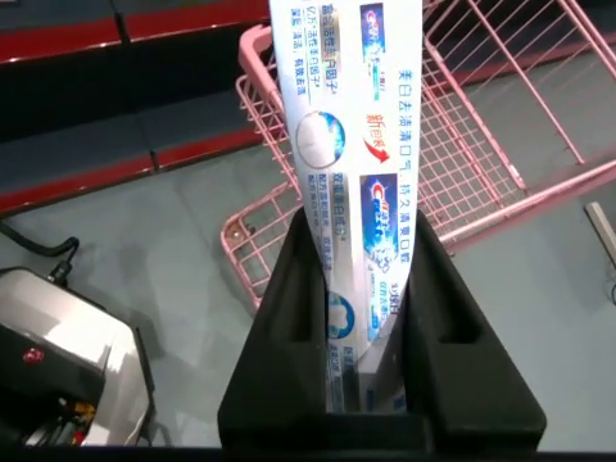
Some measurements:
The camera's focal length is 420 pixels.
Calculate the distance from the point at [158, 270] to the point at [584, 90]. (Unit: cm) roughly 179.2 cm
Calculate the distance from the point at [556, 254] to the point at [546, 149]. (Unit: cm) roughly 45.1 cm
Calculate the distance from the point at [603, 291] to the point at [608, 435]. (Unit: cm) roughly 45.3 cm
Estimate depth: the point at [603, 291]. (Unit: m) roughly 1.391 m
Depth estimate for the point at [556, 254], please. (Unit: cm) roughly 137.6 cm
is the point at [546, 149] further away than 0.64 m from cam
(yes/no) yes
